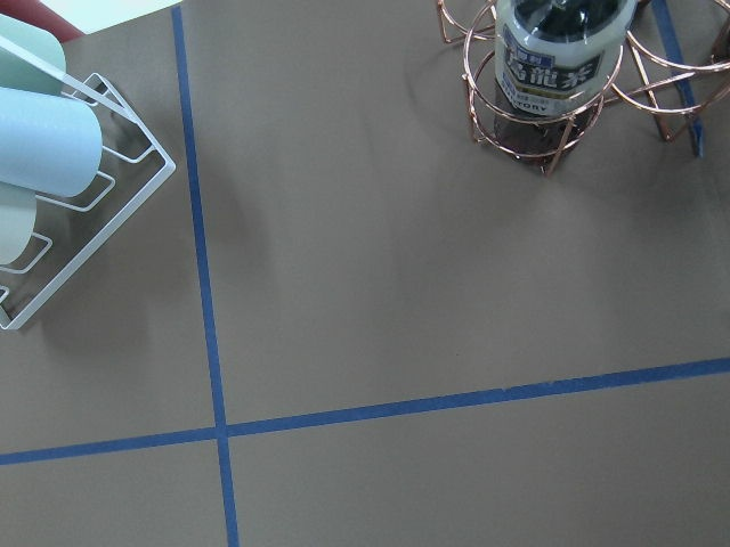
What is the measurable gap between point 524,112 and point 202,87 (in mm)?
311

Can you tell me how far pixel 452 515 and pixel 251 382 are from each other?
19.0cm

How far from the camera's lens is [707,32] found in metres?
0.39

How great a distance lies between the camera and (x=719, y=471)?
35.5 cm

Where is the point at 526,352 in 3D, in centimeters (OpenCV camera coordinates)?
(11.9, 5.6, 39.4)

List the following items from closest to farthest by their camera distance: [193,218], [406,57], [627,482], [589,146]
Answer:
[627,482], [589,146], [406,57], [193,218]

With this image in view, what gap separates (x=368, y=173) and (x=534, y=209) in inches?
5.30

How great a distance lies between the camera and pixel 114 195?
1.631 ft

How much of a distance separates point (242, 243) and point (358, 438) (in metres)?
0.19

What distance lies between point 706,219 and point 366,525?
33.6cm

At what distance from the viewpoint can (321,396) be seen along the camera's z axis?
16.87 inches

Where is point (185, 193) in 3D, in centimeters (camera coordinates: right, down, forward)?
(-16.3, -7.6, 48.0)

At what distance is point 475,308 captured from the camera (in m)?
0.41

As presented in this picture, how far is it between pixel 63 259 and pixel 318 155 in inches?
10.59

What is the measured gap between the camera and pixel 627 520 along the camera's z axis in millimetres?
365

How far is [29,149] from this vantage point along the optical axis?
0.38 meters

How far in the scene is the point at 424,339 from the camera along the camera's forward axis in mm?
413

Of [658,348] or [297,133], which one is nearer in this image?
[658,348]

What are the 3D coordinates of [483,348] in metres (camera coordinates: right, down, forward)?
(0.089, 0.054, 0.402)

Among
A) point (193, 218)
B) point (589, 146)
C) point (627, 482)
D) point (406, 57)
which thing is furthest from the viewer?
point (193, 218)

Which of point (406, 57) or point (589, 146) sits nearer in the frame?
point (589, 146)

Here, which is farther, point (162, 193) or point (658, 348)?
point (162, 193)

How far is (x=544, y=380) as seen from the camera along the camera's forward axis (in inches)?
15.30
